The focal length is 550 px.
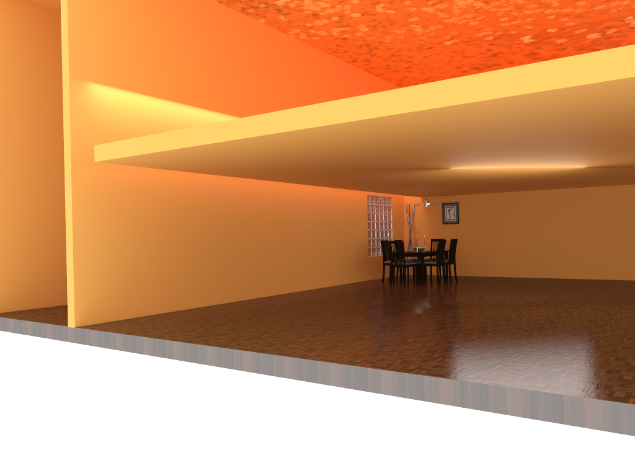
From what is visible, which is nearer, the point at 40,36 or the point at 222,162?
the point at 222,162

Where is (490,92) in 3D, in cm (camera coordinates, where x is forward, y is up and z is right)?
(329, 87, 103)

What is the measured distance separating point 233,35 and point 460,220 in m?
6.20

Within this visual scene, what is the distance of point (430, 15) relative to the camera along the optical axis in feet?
27.1

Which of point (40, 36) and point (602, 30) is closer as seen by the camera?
point (40, 36)

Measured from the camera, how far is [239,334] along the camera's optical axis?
517 centimetres

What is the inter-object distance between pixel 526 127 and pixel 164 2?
4.88 m

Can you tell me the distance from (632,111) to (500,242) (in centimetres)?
771

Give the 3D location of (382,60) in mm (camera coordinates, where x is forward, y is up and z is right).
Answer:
(10350, 3344, 1220)

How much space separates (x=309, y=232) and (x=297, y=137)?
4.95 metres

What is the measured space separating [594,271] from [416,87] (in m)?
8.18

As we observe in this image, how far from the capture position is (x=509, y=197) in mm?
11059

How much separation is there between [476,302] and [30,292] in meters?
6.00

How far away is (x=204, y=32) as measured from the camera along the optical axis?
743 centimetres

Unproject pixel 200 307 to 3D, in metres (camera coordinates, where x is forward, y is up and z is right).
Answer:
(7.30, -0.92, -1.55)

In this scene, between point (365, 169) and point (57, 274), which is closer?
point (365, 169)

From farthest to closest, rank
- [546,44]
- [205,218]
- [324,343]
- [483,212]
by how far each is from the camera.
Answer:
[483,212]
[546,44]
[205,218]
[324,343]

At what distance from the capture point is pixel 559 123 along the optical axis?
160 inches

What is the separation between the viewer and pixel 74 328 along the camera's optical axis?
5.83m

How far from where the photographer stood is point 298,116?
4102 millimetres

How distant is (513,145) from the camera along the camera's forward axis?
5.10 meters

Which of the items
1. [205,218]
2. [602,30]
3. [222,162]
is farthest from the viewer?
[602,30]

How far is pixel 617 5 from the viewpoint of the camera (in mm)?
8045
